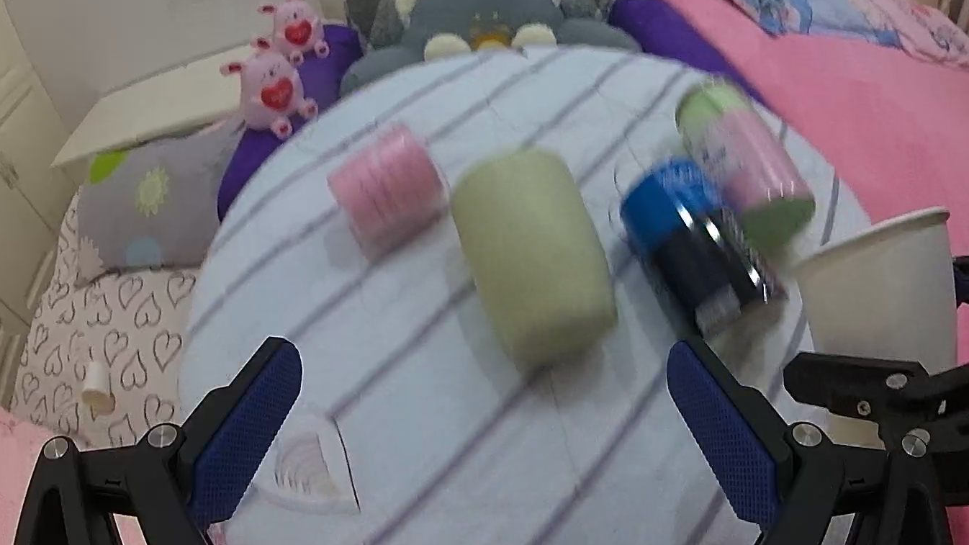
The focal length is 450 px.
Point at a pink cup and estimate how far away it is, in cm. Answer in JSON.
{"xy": [389, 189], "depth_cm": 28.0}
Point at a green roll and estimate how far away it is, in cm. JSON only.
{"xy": [528, 237], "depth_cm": 22.1}
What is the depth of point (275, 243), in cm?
31.3
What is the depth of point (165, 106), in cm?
100.7
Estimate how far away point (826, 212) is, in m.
0.285
